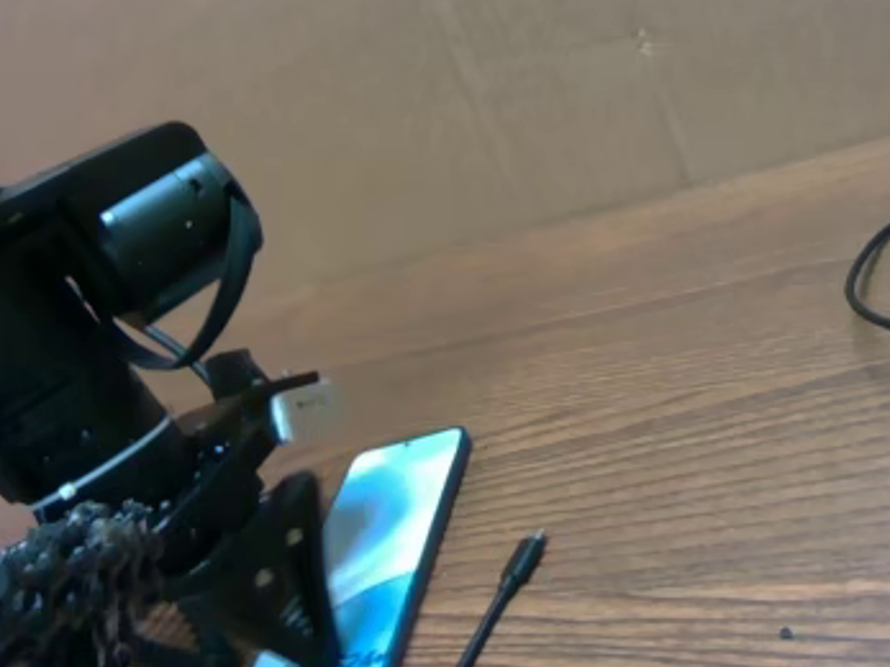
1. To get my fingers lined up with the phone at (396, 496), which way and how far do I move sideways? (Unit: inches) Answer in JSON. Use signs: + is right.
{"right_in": -3.5}
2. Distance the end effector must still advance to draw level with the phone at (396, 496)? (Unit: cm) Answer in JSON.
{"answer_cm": 26.7}
